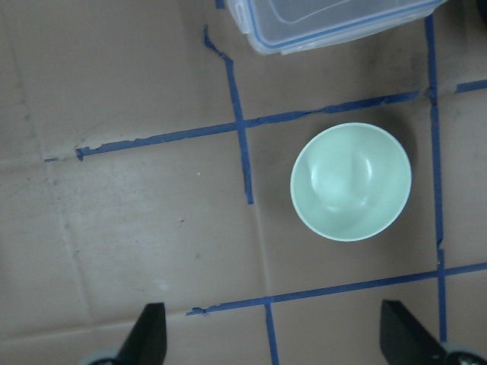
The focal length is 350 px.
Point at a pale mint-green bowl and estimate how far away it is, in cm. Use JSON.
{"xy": [351, 176], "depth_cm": 44.6}
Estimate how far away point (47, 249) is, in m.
0.466
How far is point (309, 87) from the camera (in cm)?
42.7
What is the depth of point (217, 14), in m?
0.409
